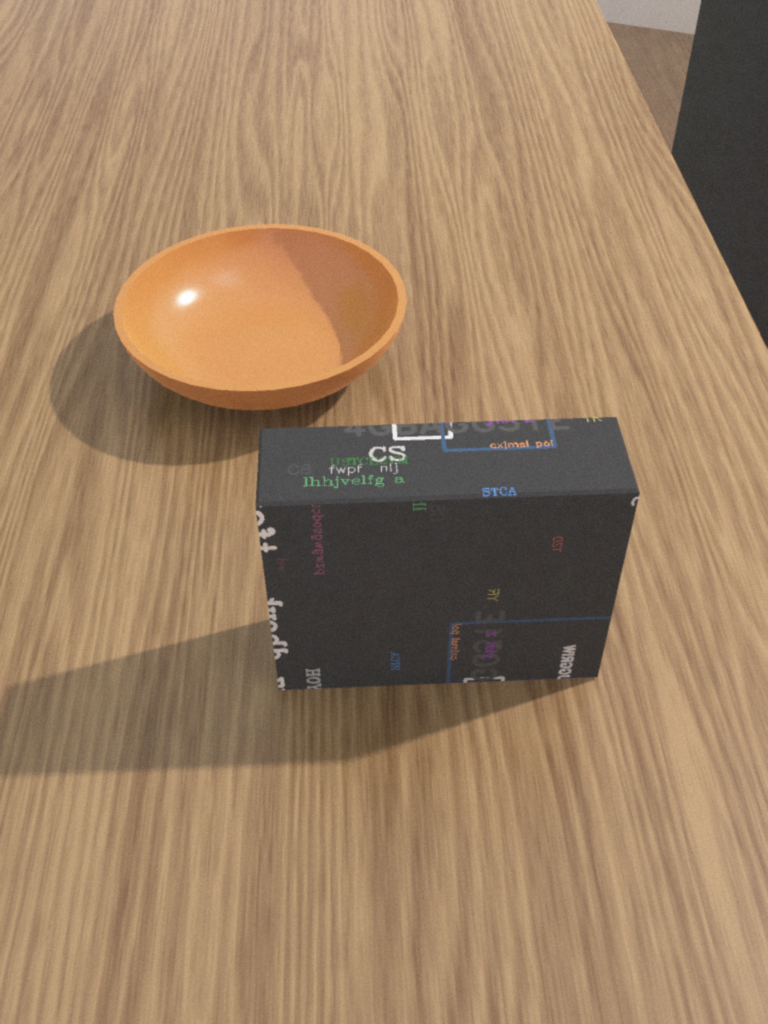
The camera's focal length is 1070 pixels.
Let me know the depth of the box at [442, 549]. (Unit: centimetres) -> 26.2 cm
Let me know the depth of the bowl at [261, 315]. (Unit: centimetres) -> 42.2 cm
Let me know the depth of point [333, 492]. (Unit: centimetres) -> 25.0 cm
Let me know the depth of point [424, 790]. (Unit: centimetres) -> 27.8 cm
Let me know the depth of point [537, 452]. (Unit: centimetres) -> 26.0 cm
Let me know the depth of point [14, 652]. (Unit: centimetres) -> 31.1 cm
